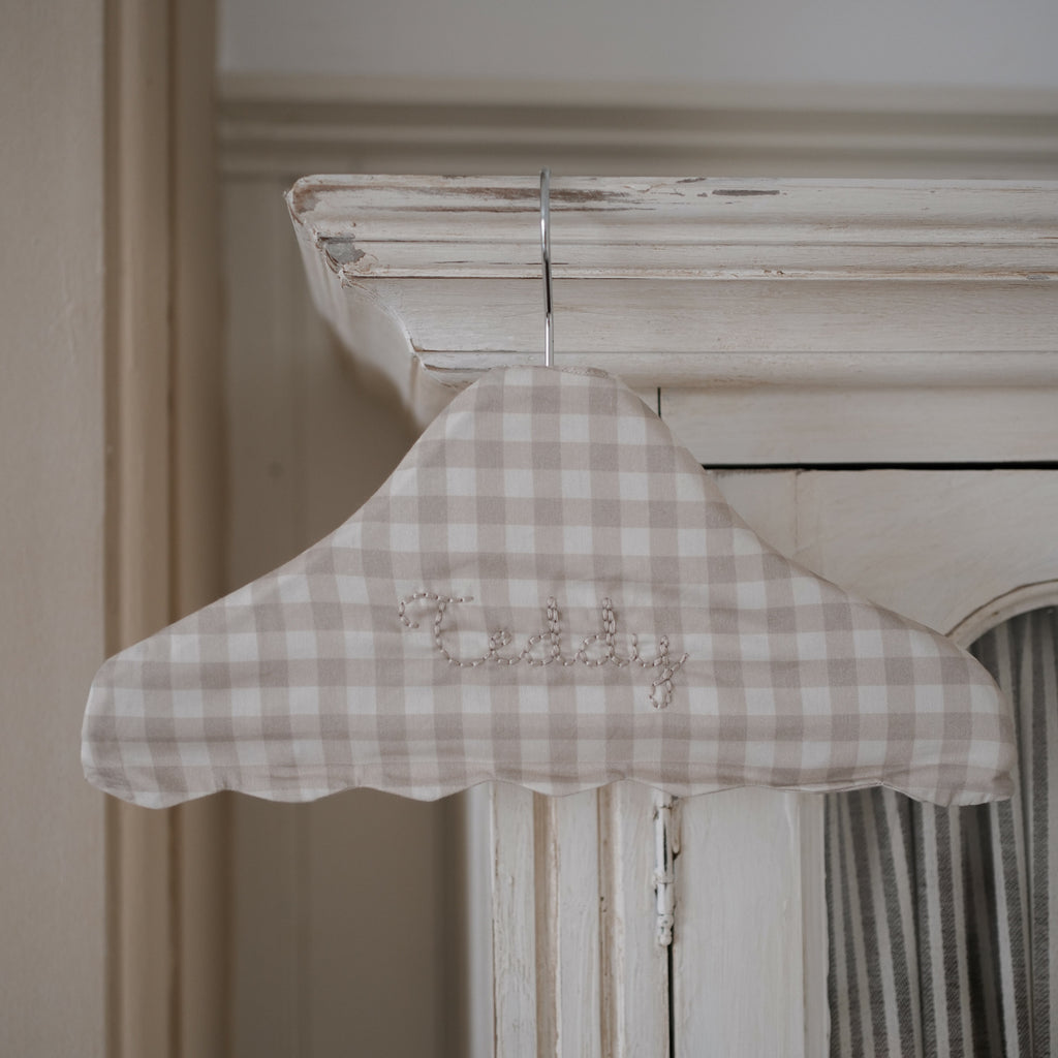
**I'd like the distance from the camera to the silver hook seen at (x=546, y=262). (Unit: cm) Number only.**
39.9

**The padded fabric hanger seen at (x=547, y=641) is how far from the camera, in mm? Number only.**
382

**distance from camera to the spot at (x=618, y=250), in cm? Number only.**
41.0

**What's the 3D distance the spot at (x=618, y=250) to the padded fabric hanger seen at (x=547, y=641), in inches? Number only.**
5.3

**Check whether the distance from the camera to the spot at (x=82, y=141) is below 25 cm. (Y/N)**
N.

